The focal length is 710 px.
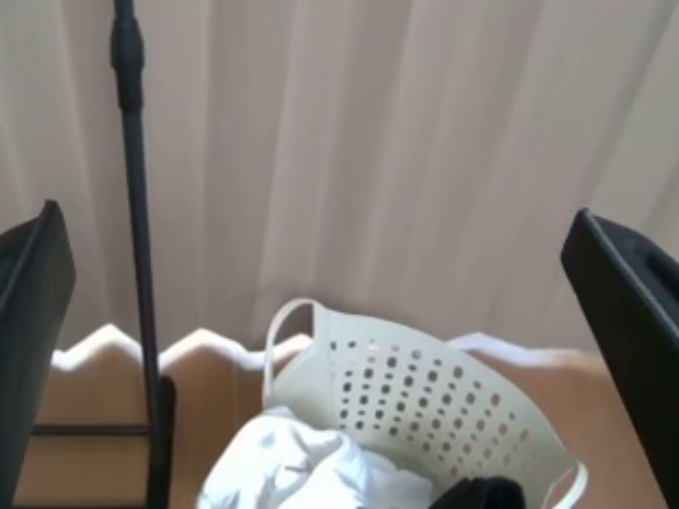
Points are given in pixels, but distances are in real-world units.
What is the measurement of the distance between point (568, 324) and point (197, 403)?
0.79 meters

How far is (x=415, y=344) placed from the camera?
1159 millimetres

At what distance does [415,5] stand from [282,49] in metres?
0.19

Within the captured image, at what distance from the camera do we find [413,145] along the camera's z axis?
1156mm

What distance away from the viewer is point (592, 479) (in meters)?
1.41

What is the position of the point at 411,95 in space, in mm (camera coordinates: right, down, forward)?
(105, -239, 1086)

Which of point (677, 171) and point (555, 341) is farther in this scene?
point (555, 341)

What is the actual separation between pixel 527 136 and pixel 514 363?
1.964 feet

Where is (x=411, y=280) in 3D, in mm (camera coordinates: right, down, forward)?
(135, 51, 1390)

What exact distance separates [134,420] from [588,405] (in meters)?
0.94

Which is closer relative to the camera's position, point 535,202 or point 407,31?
point 407,31

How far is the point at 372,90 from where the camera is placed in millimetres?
1084

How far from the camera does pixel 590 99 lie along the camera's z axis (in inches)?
44.89

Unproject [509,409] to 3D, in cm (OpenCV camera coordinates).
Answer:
(25.6, 23.7, 110.4)

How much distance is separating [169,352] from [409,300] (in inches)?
19.79

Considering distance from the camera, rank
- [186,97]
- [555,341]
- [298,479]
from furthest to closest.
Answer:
[555,341] > [186,97] > [298,479]

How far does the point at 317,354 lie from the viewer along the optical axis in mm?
1139

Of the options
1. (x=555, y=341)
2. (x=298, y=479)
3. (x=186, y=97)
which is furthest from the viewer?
(x=555, y=341)

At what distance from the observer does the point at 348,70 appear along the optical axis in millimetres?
1068

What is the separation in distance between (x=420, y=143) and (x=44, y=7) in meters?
0.60

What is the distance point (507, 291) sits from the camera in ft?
4.76

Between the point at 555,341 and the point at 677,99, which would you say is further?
the point at 555,341

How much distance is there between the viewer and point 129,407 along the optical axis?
1.34m
